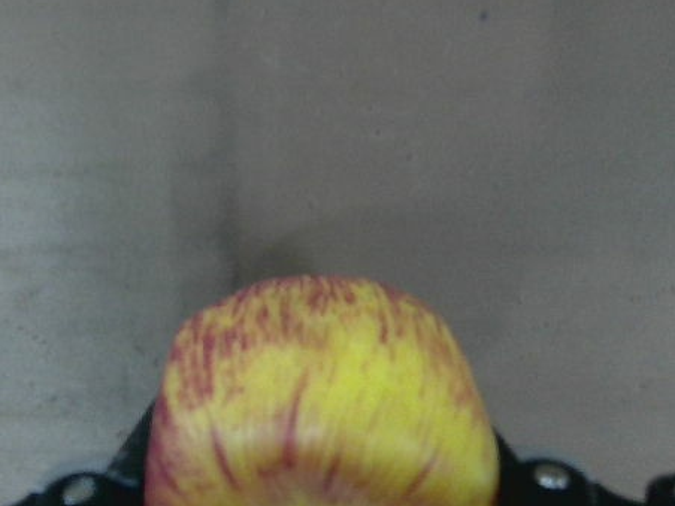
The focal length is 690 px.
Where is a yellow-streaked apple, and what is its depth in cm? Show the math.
Pixel: (318, 399)
Edges: (157, 397), (480, 397)
Span in the image = 480 − 157 = 323 px
Actual span ≈ 5.8 cm
Distance from the camera = focal length × actual span / span in the image = 690 × 5.8 / 323 = 12.4 cm
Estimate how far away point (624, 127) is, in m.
0.167
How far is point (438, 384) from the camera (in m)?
0.119
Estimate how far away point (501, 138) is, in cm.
16.8
